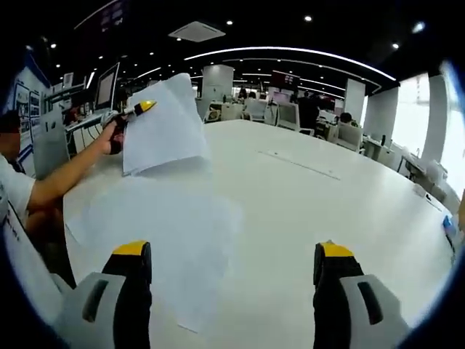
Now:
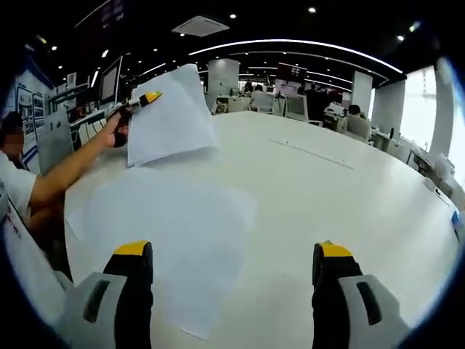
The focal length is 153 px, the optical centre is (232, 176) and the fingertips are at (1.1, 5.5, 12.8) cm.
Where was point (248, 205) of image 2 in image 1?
[236, 214]
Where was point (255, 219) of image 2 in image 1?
[243, 228]
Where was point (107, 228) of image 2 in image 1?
[106, 233]
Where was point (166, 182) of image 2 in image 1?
[161, 191]
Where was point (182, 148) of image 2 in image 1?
[174, 157]
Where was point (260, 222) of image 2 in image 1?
[248, 230]
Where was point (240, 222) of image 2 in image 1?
[229, 230]
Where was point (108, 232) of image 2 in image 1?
[107, 236]
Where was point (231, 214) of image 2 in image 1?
[221, 222]
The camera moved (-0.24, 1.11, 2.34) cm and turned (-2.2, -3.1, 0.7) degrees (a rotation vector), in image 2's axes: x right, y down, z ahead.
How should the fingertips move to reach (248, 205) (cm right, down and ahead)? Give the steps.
Match in image 1: (236, 214)
Lens distortion: small
With the camera's turn undone = (236, 214) rotated by (2.2, 3.1, -0.7) degrees = (245, 208)
Shift in x = 245 - 248 = -3 px, too small to triangulate
Depth ≈ 21.7 cm
Right of the camera = (x - centre x) * depth / focal length = (248 - 232) * 21.7 / 153 = 2.3 cm
Down from the camera = (y - centre y) * depth / focal length = (205 - 176) * 21.7 / 153 = 4.1 cm
Offset = (right, down, depth) - fingertips = (2.3, 4.1, 21.7) - (1.1, 5.5, 12.8) = (1.2, -1.4, 8.9) cm
Is that point where the fingertips would close? no
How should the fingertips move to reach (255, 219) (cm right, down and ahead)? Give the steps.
Match in image 1: (243, 228)
Lens distortion: small
With the camera's turn undone = (243, 228) rotated by (2.2, 3.1, -0.7) degrees = (252, 222)
Shift in x = 252 - 255 = -3 px, too small to triangulate
Depth ≈ 19.2 cm
Right of the camera ≈ 2.9 cm
Down from the camera ≈ 5.6 cm
Offset = (right, down, depth) - fingertips = (2.9, 5.6, 19.2) - (1.1, 5.5, 12.8) = (1.8, 0.1, 6.4) cm
Is that point where the fingertips would close? no
